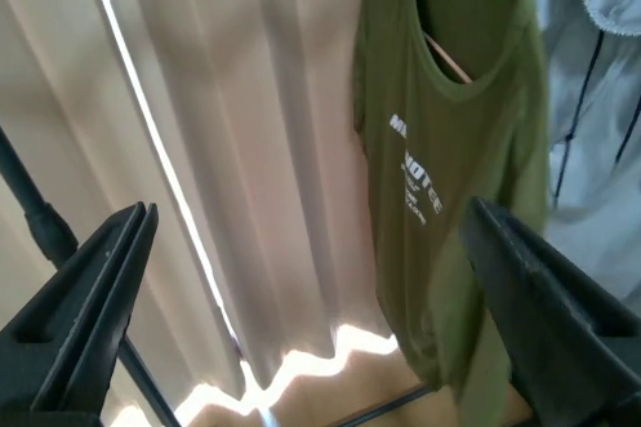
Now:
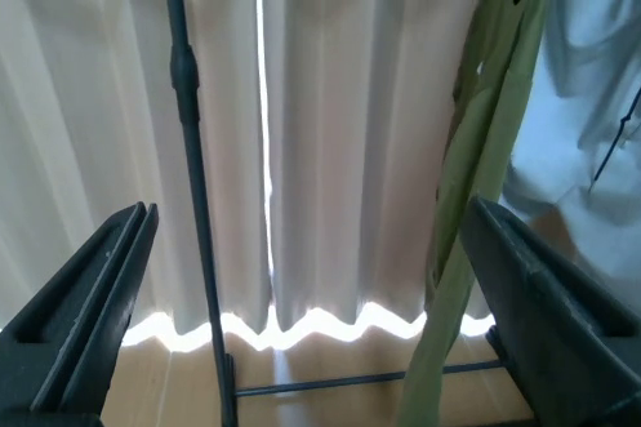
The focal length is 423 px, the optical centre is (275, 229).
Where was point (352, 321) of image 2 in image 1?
[332, 353]
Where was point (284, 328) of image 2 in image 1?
[264, 385]
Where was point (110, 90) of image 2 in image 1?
out of view
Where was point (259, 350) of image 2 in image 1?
[245, 415]
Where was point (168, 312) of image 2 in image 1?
[137, 406]
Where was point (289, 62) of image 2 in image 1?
[187, 134]
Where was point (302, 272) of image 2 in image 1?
[266, 326]
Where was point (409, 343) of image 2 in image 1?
[393, 358]
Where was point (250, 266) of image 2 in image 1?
[210, 337]
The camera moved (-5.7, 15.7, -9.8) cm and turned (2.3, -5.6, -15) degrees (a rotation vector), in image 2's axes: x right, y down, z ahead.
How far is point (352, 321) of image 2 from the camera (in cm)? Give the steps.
Same point in image 1: (332, 353)
Lens distortion: small
With the camera's turn undone = (332, 353) rotated by (-2.3, 5.6, 15) degrees = (338, 390)
Disparity in y = 390 - 321 = 69 px
Pixels from centre = 390 - 229 = 161 px
Depth = (focal length * move down - pixels from centre * move ahead) / disparity = (423 * 15.7 - 161 * (-9.8)) / 69 = (6641.1 - (-1577.8)) / 69 = 8218.9 / 69 = 119.1 cm
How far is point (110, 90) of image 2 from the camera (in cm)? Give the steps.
Same point in image 1: out of view, so can't triangulate
Estimated depth ~ 80.9 cm
